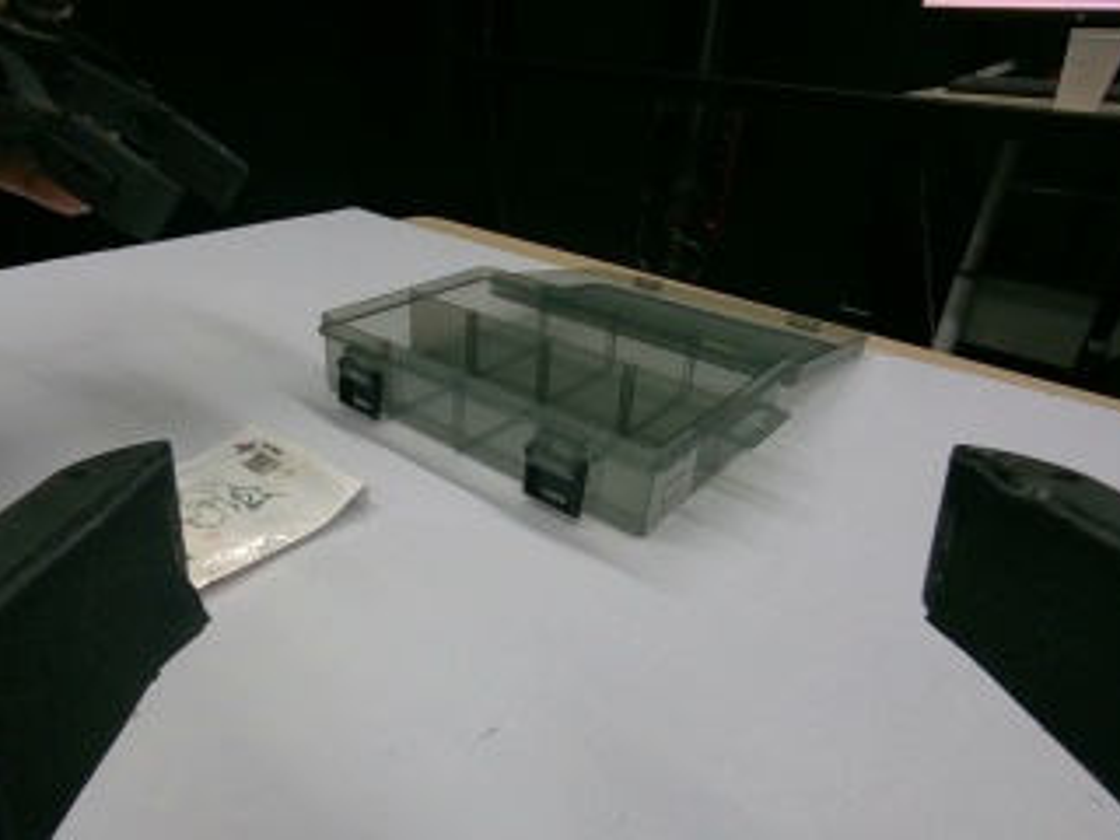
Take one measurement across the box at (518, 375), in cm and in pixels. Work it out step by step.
Actual span ~ 21.2 cm
Endpoints: (324, 327), (762, 437)
Span in the image = sqrt((762 - 324)**2 + (437 - 327)**2) = 452 px
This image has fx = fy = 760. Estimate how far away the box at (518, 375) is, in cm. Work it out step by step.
Depth = focal length * actual span / span in the image = 760 * 21.2 / 452 = 35.6 cm
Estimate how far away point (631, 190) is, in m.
1.878
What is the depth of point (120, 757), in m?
0.202
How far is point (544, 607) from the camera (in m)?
0.261
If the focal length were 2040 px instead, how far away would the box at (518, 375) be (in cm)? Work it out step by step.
Depth = focal length * actual span / span in the image = 2040 * 21.2 / 452 = 95.7 cm
